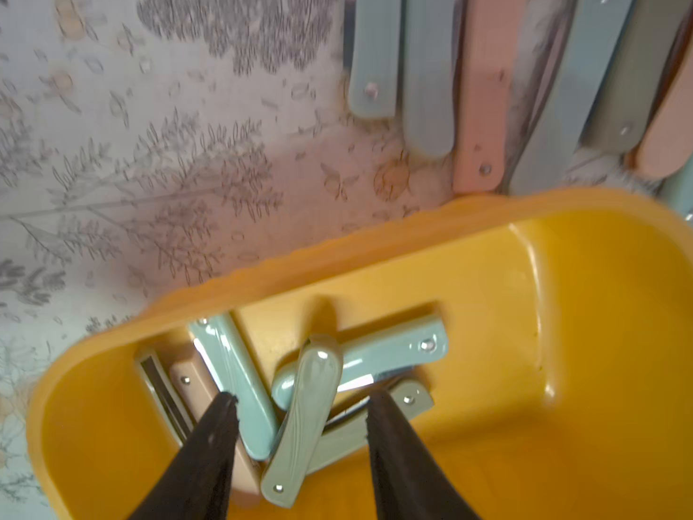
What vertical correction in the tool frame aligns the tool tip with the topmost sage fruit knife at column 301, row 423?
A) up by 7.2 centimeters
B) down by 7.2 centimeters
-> B
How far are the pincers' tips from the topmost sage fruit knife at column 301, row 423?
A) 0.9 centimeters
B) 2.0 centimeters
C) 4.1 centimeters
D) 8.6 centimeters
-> D
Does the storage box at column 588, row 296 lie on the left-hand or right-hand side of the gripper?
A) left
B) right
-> B
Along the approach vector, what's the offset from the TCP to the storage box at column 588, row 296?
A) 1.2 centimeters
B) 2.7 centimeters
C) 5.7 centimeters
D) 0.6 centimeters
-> C
